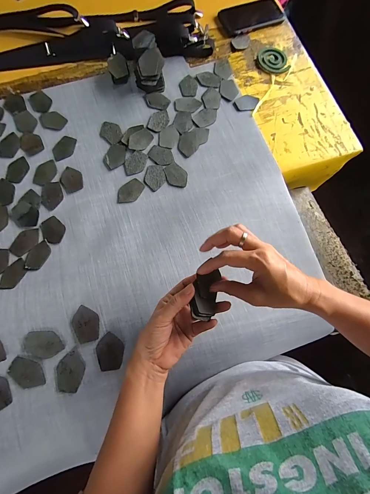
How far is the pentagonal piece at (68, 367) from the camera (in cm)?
36.1
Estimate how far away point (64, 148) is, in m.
0.49
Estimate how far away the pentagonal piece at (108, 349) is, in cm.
36.8
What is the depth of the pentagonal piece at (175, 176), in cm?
47.7
